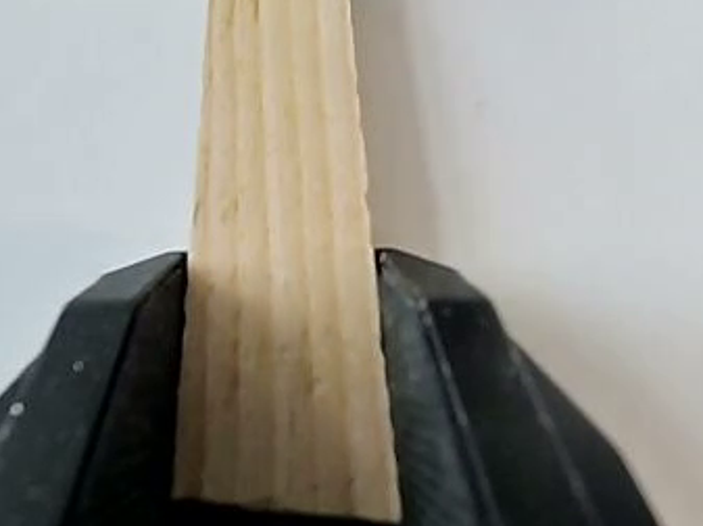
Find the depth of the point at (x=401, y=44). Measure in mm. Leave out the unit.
128
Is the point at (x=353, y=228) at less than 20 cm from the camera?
Yes
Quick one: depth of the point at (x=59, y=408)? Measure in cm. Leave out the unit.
6.1
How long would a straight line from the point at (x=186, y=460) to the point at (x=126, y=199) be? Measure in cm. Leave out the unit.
4.9
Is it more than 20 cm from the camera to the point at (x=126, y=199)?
No
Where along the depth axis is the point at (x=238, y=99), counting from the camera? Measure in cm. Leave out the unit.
10.7
